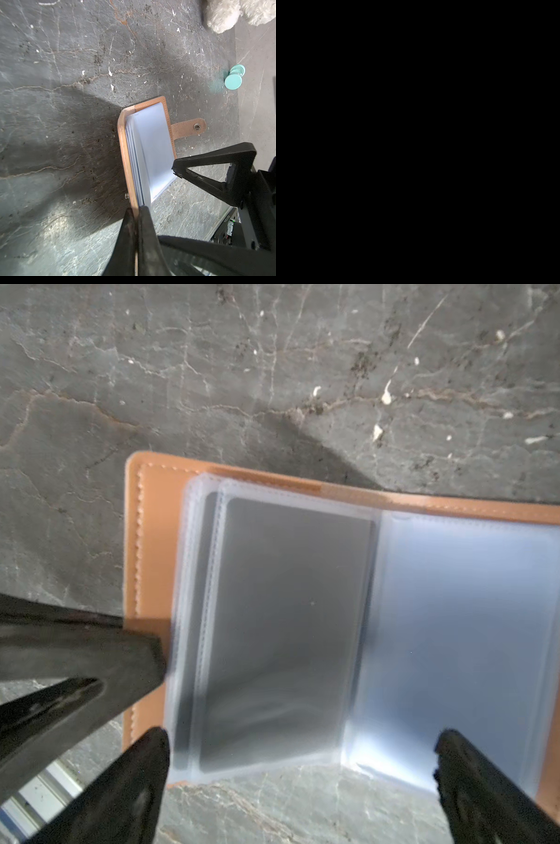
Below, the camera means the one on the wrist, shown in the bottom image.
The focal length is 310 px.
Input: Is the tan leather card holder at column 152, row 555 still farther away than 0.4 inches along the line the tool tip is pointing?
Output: yes
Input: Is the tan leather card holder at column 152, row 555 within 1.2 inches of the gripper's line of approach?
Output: no
